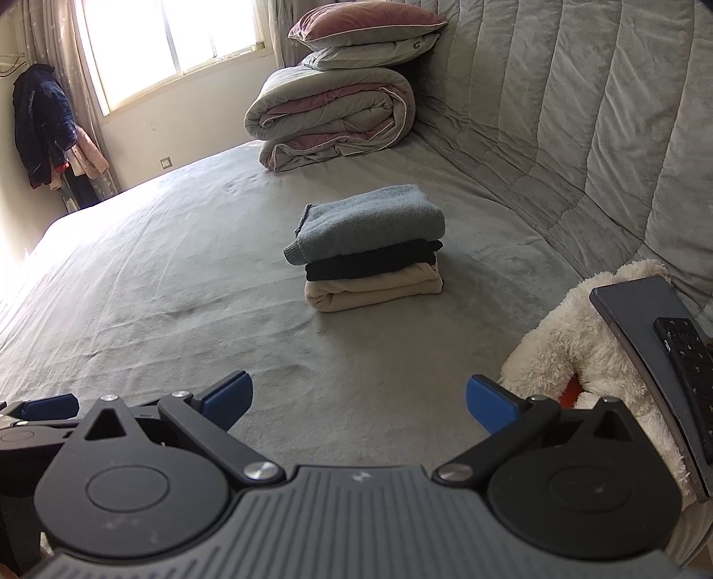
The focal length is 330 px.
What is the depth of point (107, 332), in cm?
53.2
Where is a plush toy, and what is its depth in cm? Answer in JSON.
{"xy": [573, 346], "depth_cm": 29.2}
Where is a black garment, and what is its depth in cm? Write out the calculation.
Location: (392, 258)
Opposite edges: (306, 274), (438, 249)
Size in the image = √((438 − 306)² + (274 − 249)²) = 134 px
Actual size ≈ 17.7 cm
Distance from the camera = focal length × actual size / size in the image = 330 × 17.7 / 134 = 43.6 cm
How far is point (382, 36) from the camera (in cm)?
73.3
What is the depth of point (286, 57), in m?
1.749
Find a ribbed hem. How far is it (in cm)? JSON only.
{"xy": [293, 252], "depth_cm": 40.8}
